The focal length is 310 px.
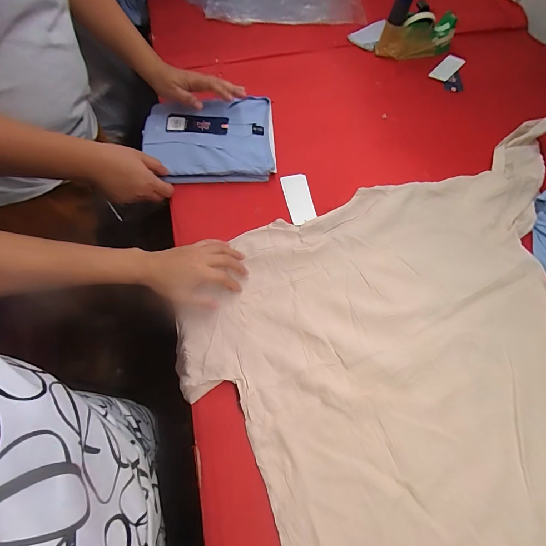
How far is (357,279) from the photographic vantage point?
20.12 inches

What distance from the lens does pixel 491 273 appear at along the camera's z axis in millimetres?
517

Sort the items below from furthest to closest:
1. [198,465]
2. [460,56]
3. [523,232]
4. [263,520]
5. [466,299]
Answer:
[460,56] > [523,232] > [466,299] > [198,465] > [263,520]

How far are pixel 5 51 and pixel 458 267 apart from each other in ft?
2.50

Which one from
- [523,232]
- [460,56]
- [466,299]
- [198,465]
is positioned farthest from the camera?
[460,56]

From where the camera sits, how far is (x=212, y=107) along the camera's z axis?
672 millimetres

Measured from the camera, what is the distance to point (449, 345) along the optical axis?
18.12 inches

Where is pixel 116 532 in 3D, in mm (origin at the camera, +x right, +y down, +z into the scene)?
(-124, 206, 249)

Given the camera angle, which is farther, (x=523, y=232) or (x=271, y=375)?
(x=523, y=232)

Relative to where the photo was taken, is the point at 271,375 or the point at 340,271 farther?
the point at 340,271

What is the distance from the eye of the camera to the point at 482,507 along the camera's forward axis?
36.7cm

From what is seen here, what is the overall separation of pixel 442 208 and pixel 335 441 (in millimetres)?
448

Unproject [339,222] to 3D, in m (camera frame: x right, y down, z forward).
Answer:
(0.122, -0.091, 0.569)

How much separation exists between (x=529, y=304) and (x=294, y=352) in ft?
1.22

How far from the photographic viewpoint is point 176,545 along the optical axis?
88.4 cm

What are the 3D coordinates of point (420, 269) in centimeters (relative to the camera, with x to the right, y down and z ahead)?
(24.8, -0.5, 52.8)

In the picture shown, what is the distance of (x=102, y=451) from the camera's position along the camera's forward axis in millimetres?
259

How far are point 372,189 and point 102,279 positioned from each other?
486mm

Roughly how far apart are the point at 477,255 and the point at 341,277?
9.58 inches

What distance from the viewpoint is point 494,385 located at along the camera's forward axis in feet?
1.43

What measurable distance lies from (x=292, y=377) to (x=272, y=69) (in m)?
0.77

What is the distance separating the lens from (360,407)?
42.2 centimetres

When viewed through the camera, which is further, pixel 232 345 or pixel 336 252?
pixel 336 252
